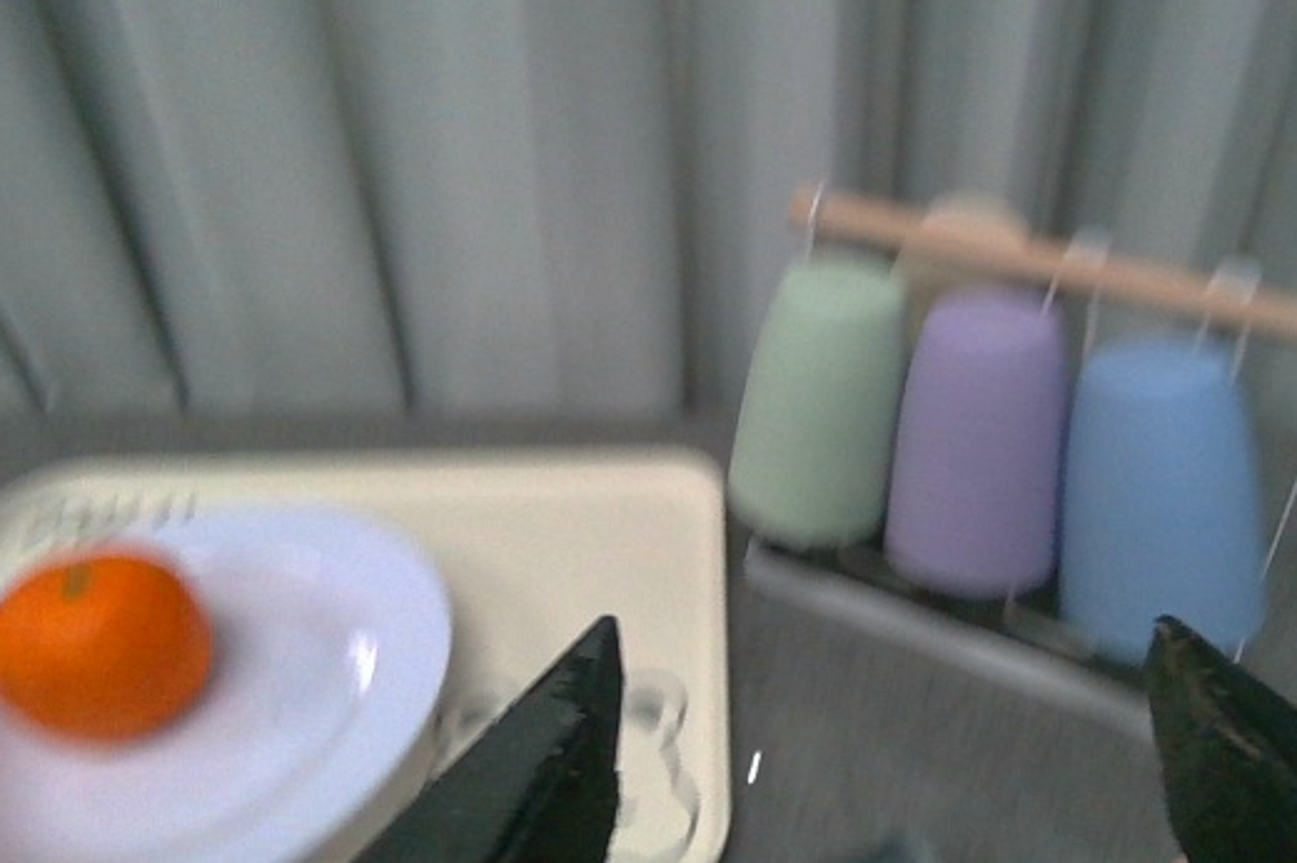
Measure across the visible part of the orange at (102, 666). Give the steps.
Real size ~ 7.3 cm
Opposite edges: (102, 552), (102, 739)
Size in the image = 739 - 552 = 187 px
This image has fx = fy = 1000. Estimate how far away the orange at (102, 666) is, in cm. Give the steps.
Depth = focal length * real size / size in the image = 1000 * 7.3 / 187 = 39.0 cm
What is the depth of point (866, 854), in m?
0.354
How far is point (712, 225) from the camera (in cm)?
60.2
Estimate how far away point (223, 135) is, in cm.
52.2
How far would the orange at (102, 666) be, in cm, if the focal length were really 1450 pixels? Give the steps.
Depth = focal length * real size / size in the image = 1450 * 7.3 / 187 = 56.6 cm
